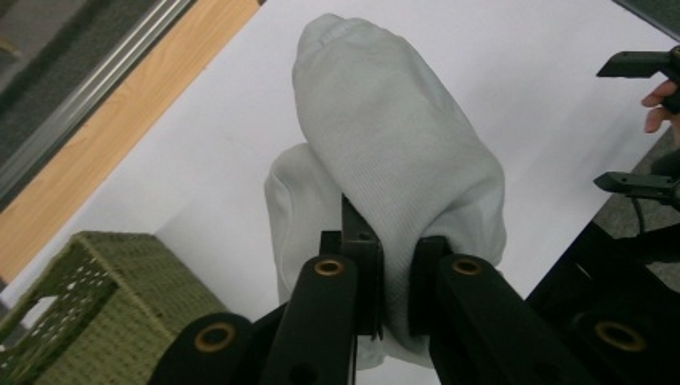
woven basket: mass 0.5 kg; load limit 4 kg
Depth of pixel (257, 37) from the viewer (centimetres)? Roughly 46.5 cm from the viewpoint.
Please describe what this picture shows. The picture shows a black gripper holding a folded piece of pale grey fabric above a white surface, with a green woven basket at the lower left and part of another black gripper and a person's fingers at the right.
What's the range from the camera to pixel (167, 238) (centimetres)? About 44.4 cm from the camera.
Who is nearer to the camera, the cloth at (393, 151) or pixel (541, 214)? The nearer one is the cloth at (393, 151).
Please identify which of pixel (84, 34) and pixel (21, 251) is nearest the camera. pixel (21, 251)
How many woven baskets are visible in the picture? One woven basket is visible.
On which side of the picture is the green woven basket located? The green woven basket is on the left side of the picture, in the lower corner.
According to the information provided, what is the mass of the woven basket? The mass of the woven basket is given as 0.5 kg.
